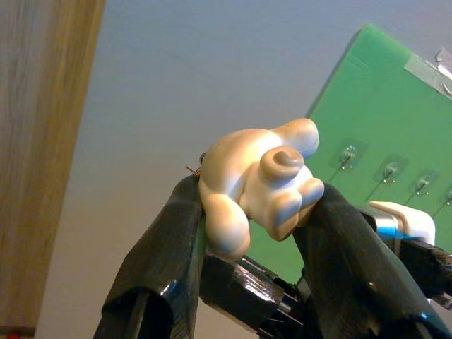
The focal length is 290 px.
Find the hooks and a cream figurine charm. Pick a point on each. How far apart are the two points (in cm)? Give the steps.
Hooks: pixel (388, 172), depth: about 46.6 cm
Cream figurine charm: pixel (258, 181), depth: about 8.0 cm
Difference across the image: about 25.5 cm
Depth difference = 46.6 - 8.0 = 38.6 cm
Straight-line distance = sqrt(difference across the image^2 + depth difference^2) = sqrt(25.5^2 + 38.6^2) = 46.3 cm
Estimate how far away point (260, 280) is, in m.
0.17
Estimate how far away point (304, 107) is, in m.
0.41
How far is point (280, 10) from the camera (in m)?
0.34
